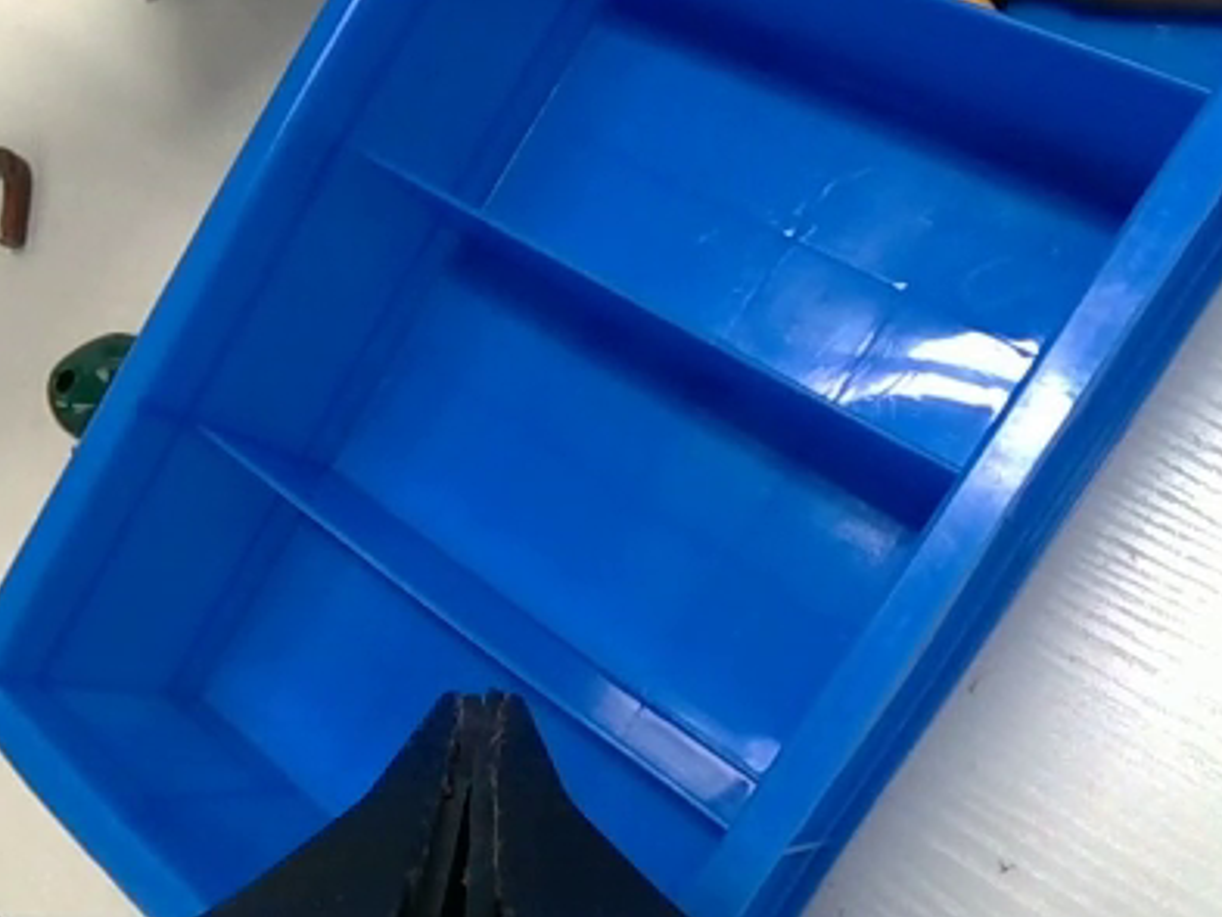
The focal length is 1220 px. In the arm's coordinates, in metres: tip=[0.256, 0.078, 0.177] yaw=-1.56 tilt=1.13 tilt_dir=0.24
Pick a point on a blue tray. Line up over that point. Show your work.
Blue tray: pixel (620, 147)
Going straight down, the gripper lands at: (802, 773)
Error right in the image: about -0.044 m
Error up in the image: about 0.172 m
Image right, in the arm's axes = (cos(yaw), sin(yaw)) = (cos(-1.56), sin(-1.56)) = (0.011, -1.000)
Image up, in the arm's axes = (-sin(yaw), cos(yaw)) = (1.000, 0.011)
Move = error right * image right + error up * image up = -0.044 * (0.011, -1.000) + 0.172 * (1.000, 0.011) = (0.172, 0.046) m
Target = tip + move = (0.256, 0.078) + (0.172, 0.046) = (0.428, 0.124) m
Distance to move = sqrt(0.172^2 + 0.046^2) = 0.178 m
Already lined up (within 0.02 m)? 0.178 >= 0.02, so no
